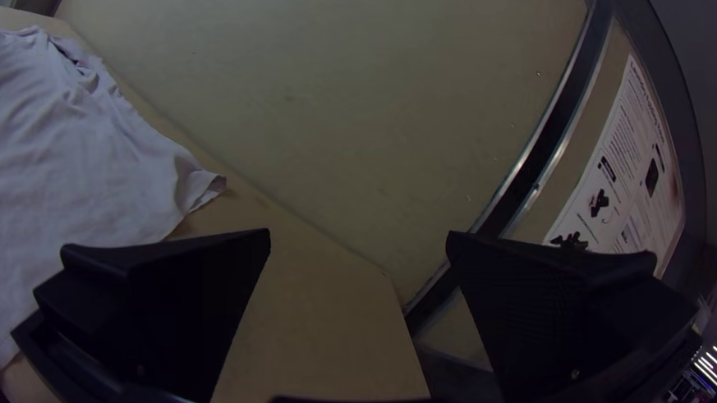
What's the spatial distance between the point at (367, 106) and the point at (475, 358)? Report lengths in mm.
788 millimeters
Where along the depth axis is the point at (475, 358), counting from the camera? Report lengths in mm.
724 millimeters
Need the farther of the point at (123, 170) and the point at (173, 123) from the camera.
The point at (173, 123)
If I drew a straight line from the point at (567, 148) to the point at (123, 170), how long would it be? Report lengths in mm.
890 millimeters
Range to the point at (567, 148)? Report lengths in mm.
567 millimeters
